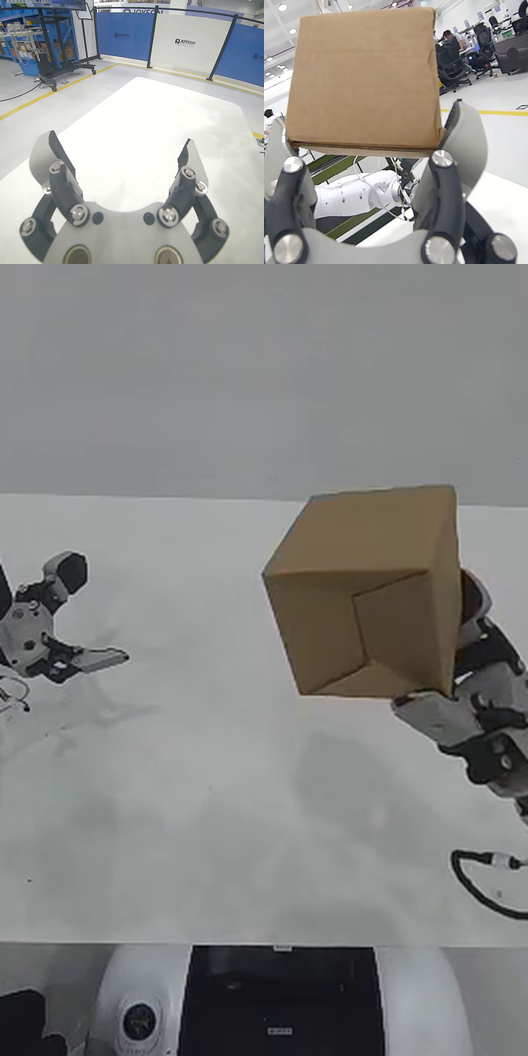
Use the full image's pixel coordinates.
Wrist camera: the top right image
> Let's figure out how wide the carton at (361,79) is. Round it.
Just about 8 cm.
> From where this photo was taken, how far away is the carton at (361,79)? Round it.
I'd estimate 11 cm.
